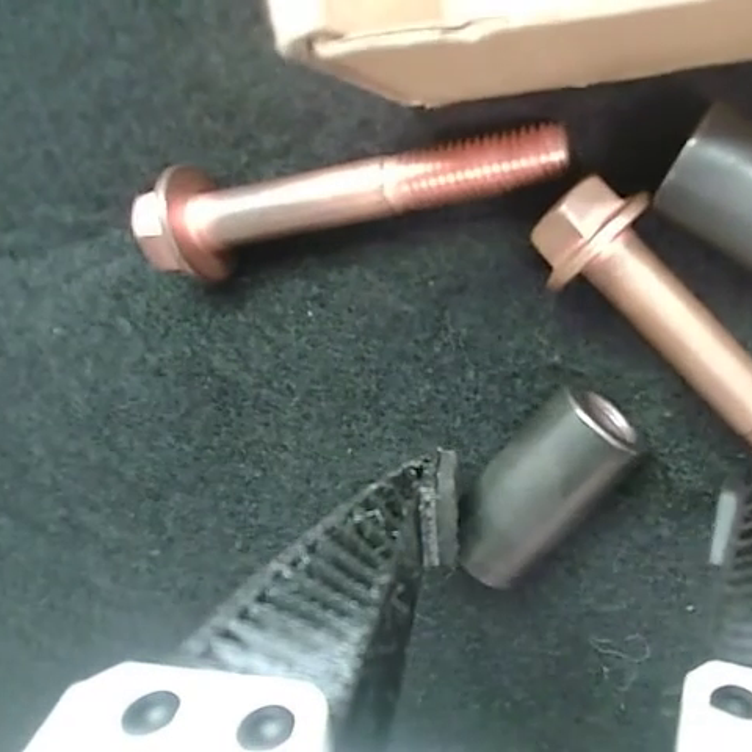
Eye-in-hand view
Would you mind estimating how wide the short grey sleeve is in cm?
1.8 cm
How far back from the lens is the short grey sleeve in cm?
12.0 cm
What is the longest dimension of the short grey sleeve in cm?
4.0 cm
